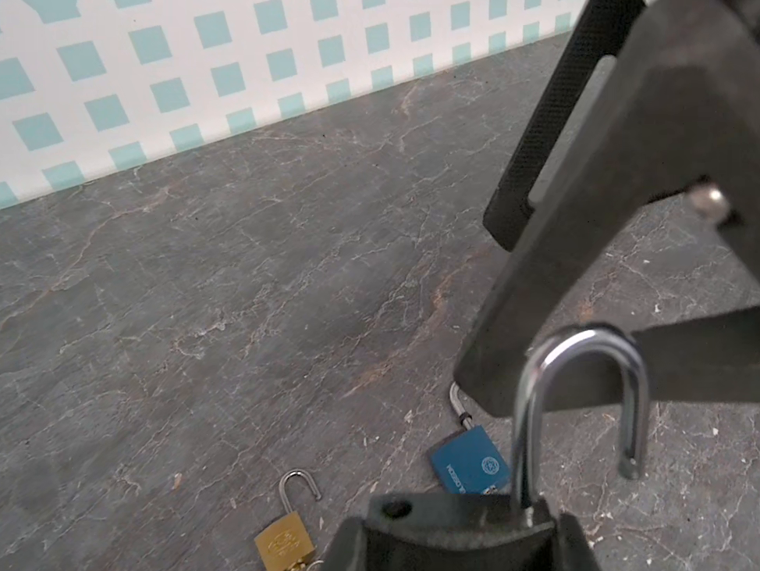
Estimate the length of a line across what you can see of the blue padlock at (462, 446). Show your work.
Physical size ≈ 3.6 cm
Edge pixels: (433, 466), (485, 431)
Size in pixels = √((485 − 433)² + (466 − 431)²) = 63 px
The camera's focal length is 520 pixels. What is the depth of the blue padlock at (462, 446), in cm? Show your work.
Distance = focal length × physical size / size in pixels = 520 × 3.6 / 63 = 29.7 cm
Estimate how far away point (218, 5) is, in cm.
52.7
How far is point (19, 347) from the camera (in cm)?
37.9
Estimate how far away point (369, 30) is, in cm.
62.8
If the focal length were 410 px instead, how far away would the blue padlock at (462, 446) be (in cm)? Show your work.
Distance = focal length × physical size / size in pixels = 410 × 3.6 / 63 = 23.4 cm
